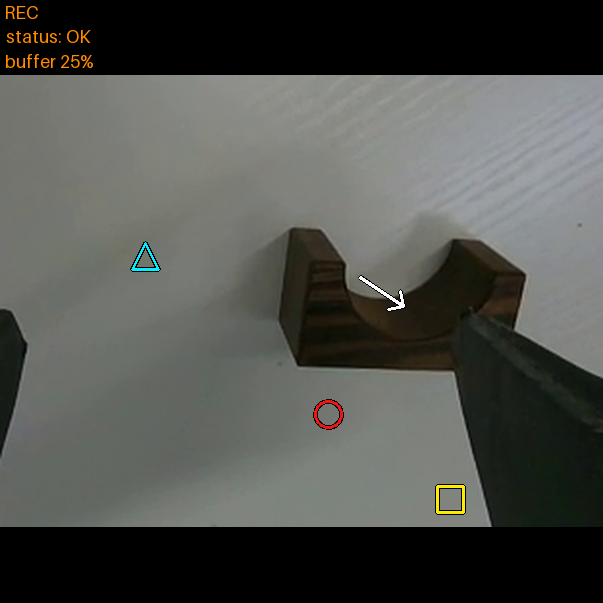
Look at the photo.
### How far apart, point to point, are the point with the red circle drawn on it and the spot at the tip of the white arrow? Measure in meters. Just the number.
0.043

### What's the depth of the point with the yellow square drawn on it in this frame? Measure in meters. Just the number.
0.262

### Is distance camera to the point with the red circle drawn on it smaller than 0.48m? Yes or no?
yes

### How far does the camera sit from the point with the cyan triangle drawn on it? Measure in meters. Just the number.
0.209

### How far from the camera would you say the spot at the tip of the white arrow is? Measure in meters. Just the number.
0.224

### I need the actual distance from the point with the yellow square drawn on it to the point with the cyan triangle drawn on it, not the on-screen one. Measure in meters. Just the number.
0.133

